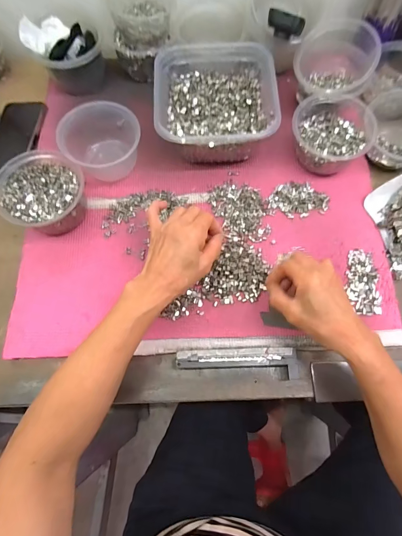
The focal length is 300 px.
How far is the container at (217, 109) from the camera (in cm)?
46.3
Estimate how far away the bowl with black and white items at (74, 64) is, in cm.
49.5
